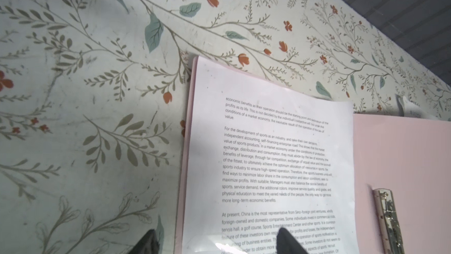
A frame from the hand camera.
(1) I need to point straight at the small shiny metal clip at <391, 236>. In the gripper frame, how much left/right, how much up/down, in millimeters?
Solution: right 220, down 109
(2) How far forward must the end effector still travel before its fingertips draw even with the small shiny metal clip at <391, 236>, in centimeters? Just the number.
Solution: 7.8
